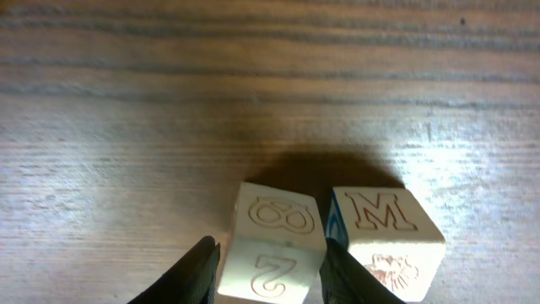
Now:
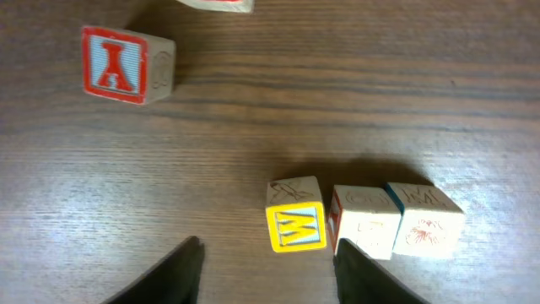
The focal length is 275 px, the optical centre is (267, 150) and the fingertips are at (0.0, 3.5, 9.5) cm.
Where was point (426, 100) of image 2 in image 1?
[416, 56]
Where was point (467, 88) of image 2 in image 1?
[486, 32]
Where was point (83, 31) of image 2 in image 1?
out of view
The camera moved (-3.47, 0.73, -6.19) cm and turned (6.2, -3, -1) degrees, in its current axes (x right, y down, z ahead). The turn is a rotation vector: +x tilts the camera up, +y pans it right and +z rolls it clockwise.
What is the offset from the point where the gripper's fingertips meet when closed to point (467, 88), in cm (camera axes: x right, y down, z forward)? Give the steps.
Same point in image 1: (486, 32)
Lens distortion: small
Without the rotation = (486, 32) rotated by (-6.2, 3, 1) degrees = (503, 65)
Shift in x = 503 - 467 = 36 px
Pixels from centre = 503 - 267 = 236 px
Depth = (focal length × move right - pixels from centre × move ahead) / shift = (275 × (-3.47) - 236 × (-6.19)) / 36 = (-954.25 - (-1460.84)) / 36 = 506.59 / 36 = 14.1 cm
Right of the camera ≈ 10.4 cm
Down from the camera ≈ -3.3 cm
From the fingertips = (right, down, depth) - fingertips = (10.4, -3.3, 14.1) - (0.0, 3.5, 9.5) = (10.4, -6.8, 4.6) cm
If I closed now, would that point be between the fingertips? no
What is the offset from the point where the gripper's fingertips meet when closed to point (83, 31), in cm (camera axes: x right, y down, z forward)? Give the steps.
Same point in image 1: out of view, so can't triangulate
Estimated depth ≈ 12.0 cm
Right of the camera = (x - centre x) × depth / focal length = (83 - 267) × 12.0 / 275 = -8.0 cm
Down from the camera = (y - centre y) × depth / focal length = (31 - 150) × 12.0 / 275 = -5.2 cm
From the fingertips = (right, down, depth) - fingertips = (-8.0, -5.2, 12.0) - (0.0, 3.5, 9.5) = (-8.0, -8.7, 2.5) cm
If I closed now, would that point be between the fingertips? no
